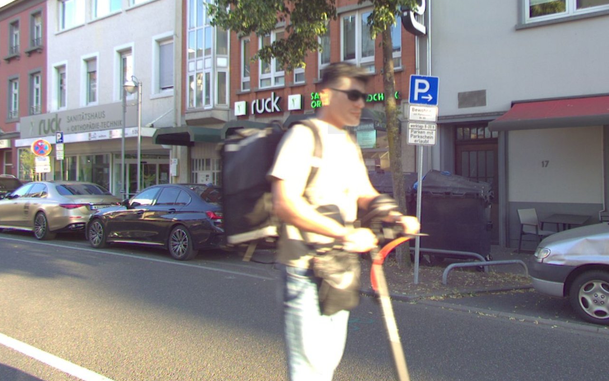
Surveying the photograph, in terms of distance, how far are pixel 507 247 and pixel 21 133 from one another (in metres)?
20.0

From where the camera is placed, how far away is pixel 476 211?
7.58m

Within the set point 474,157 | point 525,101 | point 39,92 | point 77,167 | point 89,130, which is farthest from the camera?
point 39,92

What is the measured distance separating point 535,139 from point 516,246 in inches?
86.7

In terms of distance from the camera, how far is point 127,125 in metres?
16.3

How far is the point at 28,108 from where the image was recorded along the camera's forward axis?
2358 cm

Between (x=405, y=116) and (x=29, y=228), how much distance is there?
1091 centimetres

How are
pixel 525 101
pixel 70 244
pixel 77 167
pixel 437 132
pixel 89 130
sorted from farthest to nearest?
pixel 77 167
pixel 89 130
pixel 70 244
pixel 525 101
pixel 437 132

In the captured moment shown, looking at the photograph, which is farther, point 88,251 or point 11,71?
point 11,71

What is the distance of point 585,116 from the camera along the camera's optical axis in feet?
23.2

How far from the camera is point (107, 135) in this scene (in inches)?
669

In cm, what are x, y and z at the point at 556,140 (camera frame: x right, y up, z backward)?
(508, 96, -908)

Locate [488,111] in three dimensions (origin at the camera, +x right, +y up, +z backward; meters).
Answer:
(4.01, 1.66, -9.93)

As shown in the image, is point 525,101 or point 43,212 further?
point 43,212

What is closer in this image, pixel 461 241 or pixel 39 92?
pixel 461 241

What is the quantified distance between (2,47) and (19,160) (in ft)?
19.5

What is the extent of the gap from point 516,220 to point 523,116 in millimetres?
2452

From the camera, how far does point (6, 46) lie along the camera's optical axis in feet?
82.4

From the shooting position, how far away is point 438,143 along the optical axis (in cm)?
653

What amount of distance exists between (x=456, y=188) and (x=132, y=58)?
1462cm

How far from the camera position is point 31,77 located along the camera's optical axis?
23.6m

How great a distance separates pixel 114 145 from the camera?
59.6 feet

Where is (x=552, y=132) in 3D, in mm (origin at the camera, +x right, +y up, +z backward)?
(5032, 1126, -9129)
